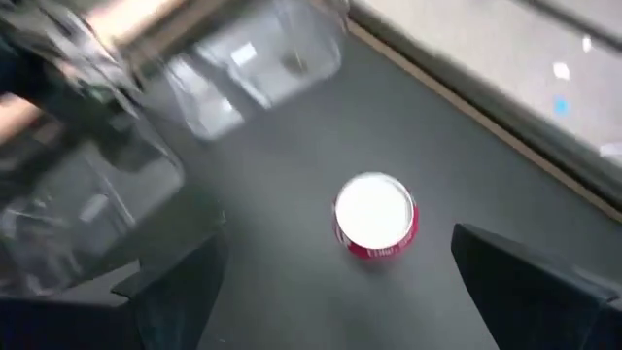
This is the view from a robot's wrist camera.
What is the distance between the camera and point 448,282?

12.5 inches

How far away does point 224,219 sit from the point where this was shot?

14.7 inches

Give the depth of point 412,250 relative to the camera.

13.1 inches

